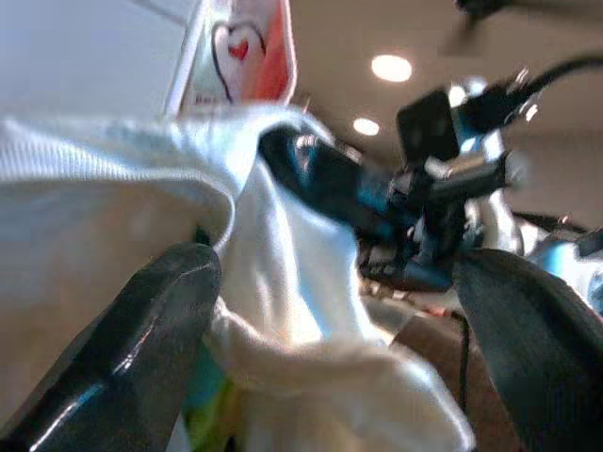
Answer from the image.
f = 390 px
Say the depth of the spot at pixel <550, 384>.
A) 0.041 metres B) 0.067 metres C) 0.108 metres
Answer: B
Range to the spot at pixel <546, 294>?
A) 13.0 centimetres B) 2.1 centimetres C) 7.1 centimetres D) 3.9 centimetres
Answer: C
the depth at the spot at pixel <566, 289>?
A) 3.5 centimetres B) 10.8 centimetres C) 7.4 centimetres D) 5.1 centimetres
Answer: C
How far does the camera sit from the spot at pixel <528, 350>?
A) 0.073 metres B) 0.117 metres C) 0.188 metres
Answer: A
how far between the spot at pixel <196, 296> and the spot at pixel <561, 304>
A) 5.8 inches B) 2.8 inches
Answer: B
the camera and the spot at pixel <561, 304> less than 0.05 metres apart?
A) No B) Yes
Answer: A
